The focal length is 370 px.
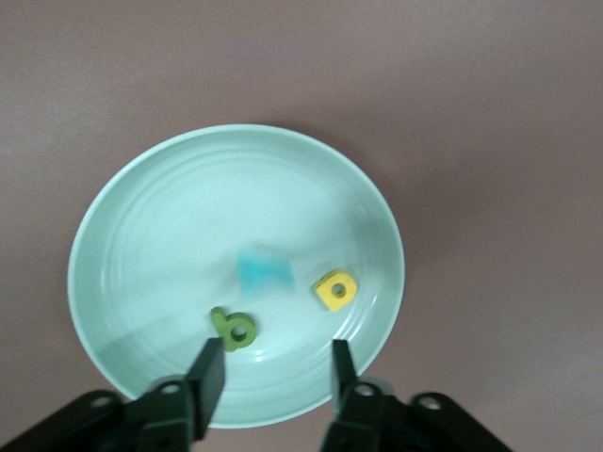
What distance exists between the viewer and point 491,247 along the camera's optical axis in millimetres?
270

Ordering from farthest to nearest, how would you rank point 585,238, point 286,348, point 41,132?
point 585,238
point 286,348
point 41,132

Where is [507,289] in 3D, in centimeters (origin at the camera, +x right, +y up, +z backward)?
(15.9, -4.9, -28.4)

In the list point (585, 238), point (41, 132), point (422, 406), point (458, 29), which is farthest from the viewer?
point (585, 238)

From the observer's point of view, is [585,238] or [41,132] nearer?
[41,132]

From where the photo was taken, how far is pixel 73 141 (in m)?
0.20

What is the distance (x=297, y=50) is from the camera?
21.1 centimetres

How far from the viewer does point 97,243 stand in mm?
203

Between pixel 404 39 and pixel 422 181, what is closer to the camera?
pixel 404 39

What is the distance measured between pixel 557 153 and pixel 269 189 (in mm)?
207

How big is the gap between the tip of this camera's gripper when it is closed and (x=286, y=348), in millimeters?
100

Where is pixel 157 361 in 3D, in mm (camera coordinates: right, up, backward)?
(-96, -88, -239)

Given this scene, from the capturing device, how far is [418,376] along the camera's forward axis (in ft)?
0.96

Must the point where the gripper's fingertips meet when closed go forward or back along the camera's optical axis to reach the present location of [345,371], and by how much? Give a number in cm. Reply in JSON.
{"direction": "back", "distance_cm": 3.5}

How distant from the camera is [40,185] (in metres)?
0.21

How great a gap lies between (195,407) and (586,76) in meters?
0.31

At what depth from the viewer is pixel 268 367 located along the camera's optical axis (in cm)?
26.0

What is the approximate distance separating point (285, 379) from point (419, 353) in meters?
0.11

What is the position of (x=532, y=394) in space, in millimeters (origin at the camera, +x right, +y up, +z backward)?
(203, -148, -320)

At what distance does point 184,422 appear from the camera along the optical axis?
0.10 m

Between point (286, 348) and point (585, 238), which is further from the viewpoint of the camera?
point (585, 238)

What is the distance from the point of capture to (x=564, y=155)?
25.9 cm

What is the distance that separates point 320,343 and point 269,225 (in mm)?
95

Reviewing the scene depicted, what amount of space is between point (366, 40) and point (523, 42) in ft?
0.34

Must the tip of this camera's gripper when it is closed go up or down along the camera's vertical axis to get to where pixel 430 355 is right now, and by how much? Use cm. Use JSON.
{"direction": "down", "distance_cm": 4.2}

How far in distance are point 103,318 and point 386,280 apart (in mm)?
178

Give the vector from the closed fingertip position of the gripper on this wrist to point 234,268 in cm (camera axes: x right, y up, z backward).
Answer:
(-3.4, 3.3, -7.3)
